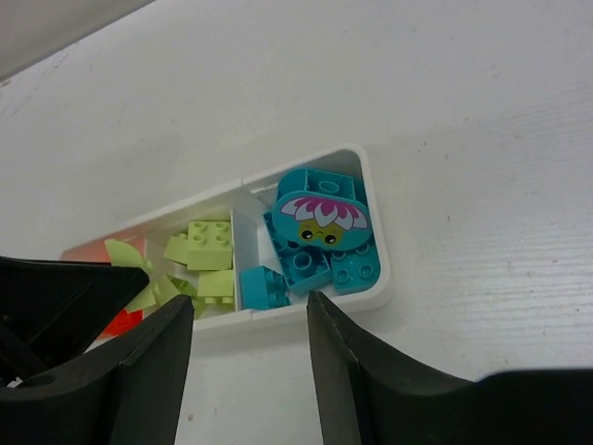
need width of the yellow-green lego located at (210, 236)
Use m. About 0.031 metres
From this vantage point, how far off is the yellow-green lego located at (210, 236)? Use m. About 0.298 metres
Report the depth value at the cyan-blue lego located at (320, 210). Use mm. About 247 millimetres
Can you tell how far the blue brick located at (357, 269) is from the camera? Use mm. About 266 millimetres
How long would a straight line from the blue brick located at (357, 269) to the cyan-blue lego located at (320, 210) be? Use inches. About 1.9 inches
